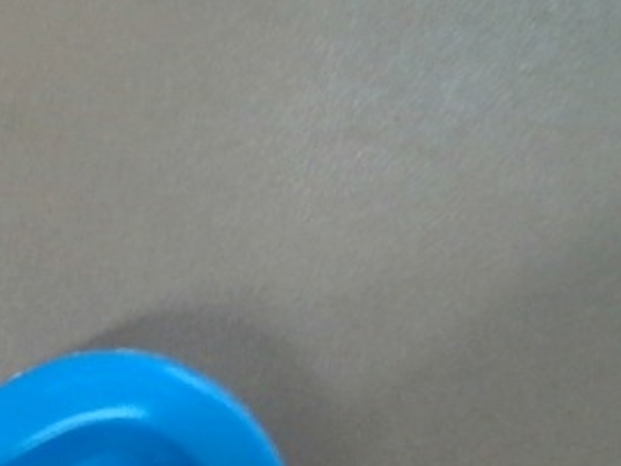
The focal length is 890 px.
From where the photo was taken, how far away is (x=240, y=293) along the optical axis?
0.676ft

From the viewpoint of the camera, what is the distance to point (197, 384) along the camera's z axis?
17.2 cm

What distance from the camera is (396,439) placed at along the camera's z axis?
8.16 inches

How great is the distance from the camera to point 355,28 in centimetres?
21.4

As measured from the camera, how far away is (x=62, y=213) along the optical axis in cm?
20.3

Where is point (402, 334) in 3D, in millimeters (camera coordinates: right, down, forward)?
(21, 24, 209)

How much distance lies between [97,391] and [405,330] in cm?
7.6

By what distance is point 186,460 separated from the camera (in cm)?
17.5

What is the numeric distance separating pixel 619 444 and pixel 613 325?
0.091ft

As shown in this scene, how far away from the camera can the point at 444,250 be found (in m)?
0.21

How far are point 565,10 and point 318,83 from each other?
0.191 feet

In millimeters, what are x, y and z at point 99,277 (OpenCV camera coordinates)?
(-49, 10, 203)

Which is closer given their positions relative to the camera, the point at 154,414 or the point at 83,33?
the point at 154,414

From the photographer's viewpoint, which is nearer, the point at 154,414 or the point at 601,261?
the point at 154,414

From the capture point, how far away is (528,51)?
218 mm

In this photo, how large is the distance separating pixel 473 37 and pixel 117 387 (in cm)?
11.5

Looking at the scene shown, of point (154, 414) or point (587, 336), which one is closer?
point (154, 414)

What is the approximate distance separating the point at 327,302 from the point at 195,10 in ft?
0.24

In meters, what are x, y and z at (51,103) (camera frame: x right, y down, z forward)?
(-0.061, -0.030, 0.205)

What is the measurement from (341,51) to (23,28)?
0.07 m

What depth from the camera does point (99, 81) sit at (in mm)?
207
